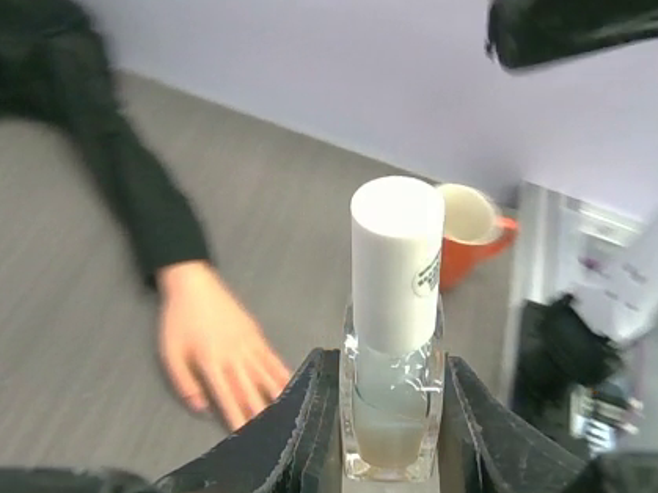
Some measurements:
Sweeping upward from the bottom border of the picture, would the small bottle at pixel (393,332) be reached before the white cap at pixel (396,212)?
yes
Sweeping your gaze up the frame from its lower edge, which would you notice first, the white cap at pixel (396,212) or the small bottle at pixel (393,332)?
the small bottle
